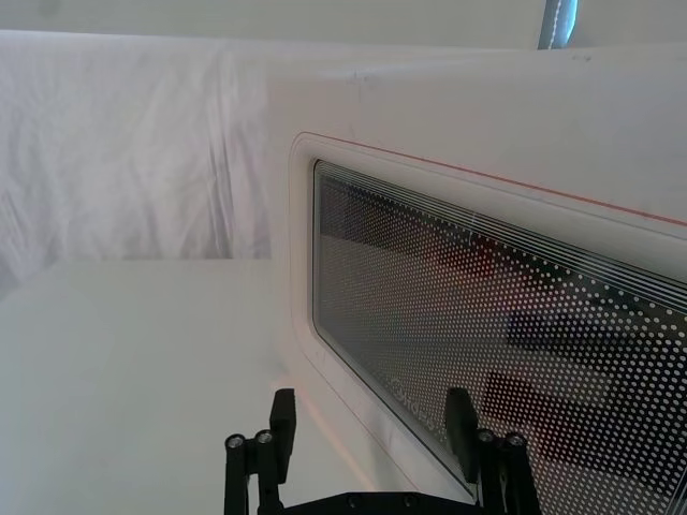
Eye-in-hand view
From this vantage point, how far off is the spot at (225, 278)? In mm, please. Format: JSON -> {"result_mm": 568}
Find the depth of the spot at (52, 25). In mm, please. Format: JSON -> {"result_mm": 798}
Next, the distance between the spot at (89, 232) and the spot at (225, 278). In mm, please. Format: JSON -> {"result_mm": 266}
Given the spot at (607, 20) and the spot at (137, 472), return the one closer to the camera. Format: JSON -> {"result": "spot at (137, 472)"}
distance the spot at (83, 38) and the spot at (52, 25)
In mm, please. Format: JSON -> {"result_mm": 322}
How far back from the lens is the spot at (89, 232)? In mm, please. Format: JSON -> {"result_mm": 660}
